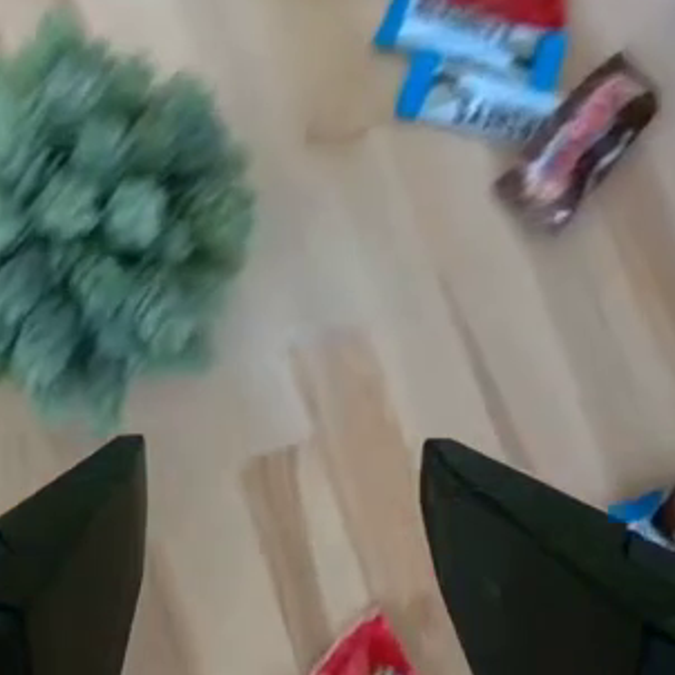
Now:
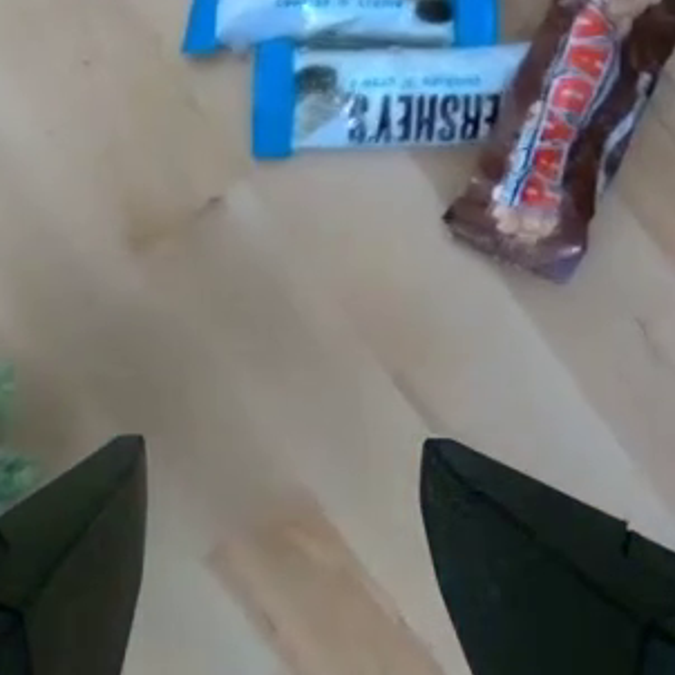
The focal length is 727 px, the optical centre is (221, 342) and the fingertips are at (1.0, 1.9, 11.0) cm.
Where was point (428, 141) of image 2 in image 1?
[498, 132]
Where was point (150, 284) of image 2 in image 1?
[309, 167]
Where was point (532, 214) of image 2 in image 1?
[549, 183]
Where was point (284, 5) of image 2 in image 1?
[440, 35]
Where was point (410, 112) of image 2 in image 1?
[493, 113]
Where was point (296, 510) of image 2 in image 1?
[352, 335]
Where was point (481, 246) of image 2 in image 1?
[512, 203]
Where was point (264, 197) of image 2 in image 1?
[392, 139]
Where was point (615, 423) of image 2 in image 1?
[564, 340]
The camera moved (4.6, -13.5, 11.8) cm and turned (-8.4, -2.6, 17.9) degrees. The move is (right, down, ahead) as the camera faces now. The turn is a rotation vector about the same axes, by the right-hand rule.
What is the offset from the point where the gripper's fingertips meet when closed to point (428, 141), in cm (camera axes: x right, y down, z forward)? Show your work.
Match in image 1: (498, 132)
Lens distortion: small
Without the rotation = (498, 132) rotated by (8.4, 2.6, -17.9) degrees = (453, -82)
Disparity in y = -82 - 141 = -223 px
Pixels from centre = -82 - 342 = -424 px
Depth = (focal length × move down - pixels from centre × move ahead) / disparity = (727 × (-13.5) - (-424) × 11.8) / (-223) = (-9814.5 - (-5003.2)) / (-223) = -4811.3 / (-223) = 21.6 cm
Right of the camera = (x - centre x) × depth / focal length = (428 - 221) × 21.6 / 727 = 6.2 cm
Down from the camera = (y - centre y) × depth / focal length = (141 - 342) × 21.6 / 727 = -6.0 cm
Offset = (right, down, depth) - fingertips = (6.2, -6.0, 21.6) - (1.0, 1.9, 11.0) = (5.2, -7.9, 10.6) cm
Between the fingers? no
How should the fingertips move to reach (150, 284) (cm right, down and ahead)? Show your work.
Match in image 1: (309, 167)
Lens distortion: small
Without the rotation = (309, 167) rotated by (8.4, 2.6, -17.9) degrees = (269, 24)
Disparity in y = 24 - 284 = -260 px
Pixels from centre = 24 - 342 = -318 px
Depth = (focal length × move down - pixels from centre × move ahead) / disparity = (727 × (-13.5) - (-318) × 11.8) / (-260) = (-9814.5 - (-3752.4)) / (-260) = -6062.1 / (-260) = 23.3 cm
Right of the camera = (x - centre x) × depth / focal length = (150 - 221) × 23.3 / 727 = -2.3 cm
Down from the camera = (y - centre y) × depth / focal length = (284 - 342) × 23.3 / 727 = -1.9 cm
Offset = (right, down, depth) - fingertips = (-2.3, -1.9, 23.3) - (1.0, 1.9, 11.0) = (-3.3, -3.8, 12.3) cm
Between the fingers? no
